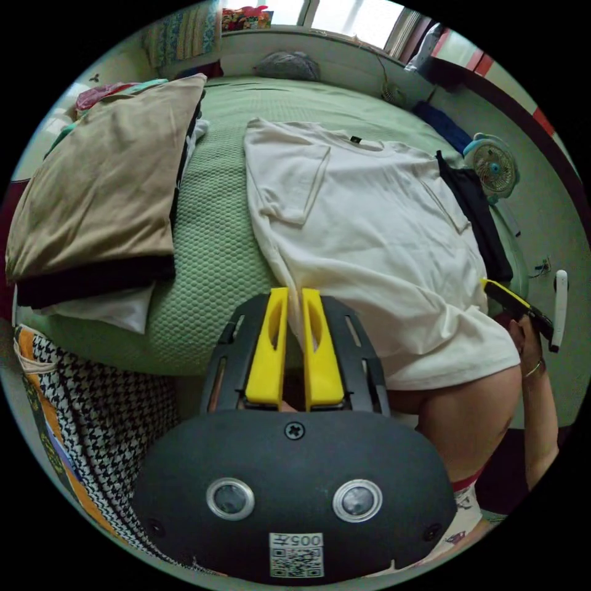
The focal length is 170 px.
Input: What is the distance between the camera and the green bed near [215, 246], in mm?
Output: Depth: 187 mm.
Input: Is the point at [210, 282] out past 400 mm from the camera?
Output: no
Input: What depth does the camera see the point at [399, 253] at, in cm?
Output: Roughly 21.5 cm.
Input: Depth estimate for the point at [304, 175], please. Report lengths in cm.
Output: 21.7 cm, roughly.
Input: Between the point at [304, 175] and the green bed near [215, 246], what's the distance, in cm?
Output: approx 16.3 cm
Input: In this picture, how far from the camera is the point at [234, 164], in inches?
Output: It's roughly 8.0 in from the lens.
